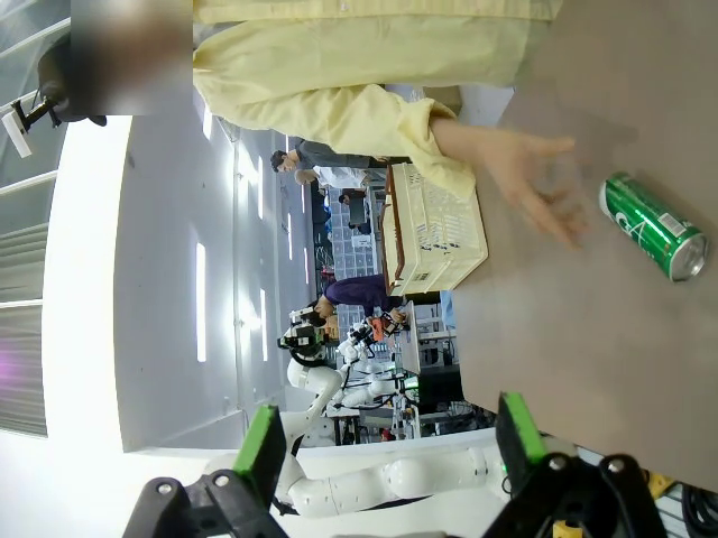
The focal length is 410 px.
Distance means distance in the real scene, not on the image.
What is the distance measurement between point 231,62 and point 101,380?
2.154 meters

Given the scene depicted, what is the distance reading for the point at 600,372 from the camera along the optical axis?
0.466 m

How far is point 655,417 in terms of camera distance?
0.343 m

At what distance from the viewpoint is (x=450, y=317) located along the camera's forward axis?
69.94 inches

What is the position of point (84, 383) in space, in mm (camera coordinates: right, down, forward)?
(-1635, 622, 1977)

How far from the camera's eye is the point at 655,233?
28.9 centimetres

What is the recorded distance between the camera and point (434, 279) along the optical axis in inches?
42.84

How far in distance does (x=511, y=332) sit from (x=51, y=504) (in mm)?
2894

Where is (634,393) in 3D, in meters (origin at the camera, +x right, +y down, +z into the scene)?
(0.324, 0.135, 0.388)

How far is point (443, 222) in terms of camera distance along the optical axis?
906mm

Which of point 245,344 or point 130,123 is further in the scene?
point 245,344

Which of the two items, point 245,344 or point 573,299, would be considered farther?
point 245,344

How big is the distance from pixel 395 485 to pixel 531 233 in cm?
67.6

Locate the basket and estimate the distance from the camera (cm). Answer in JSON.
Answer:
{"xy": [432, 230], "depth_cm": 90.1}

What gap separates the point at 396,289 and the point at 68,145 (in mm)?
2586

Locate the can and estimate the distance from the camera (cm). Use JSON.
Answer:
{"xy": [653, 228], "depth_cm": 29.2}

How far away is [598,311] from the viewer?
1.541 ft

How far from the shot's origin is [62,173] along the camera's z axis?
7.174 feet
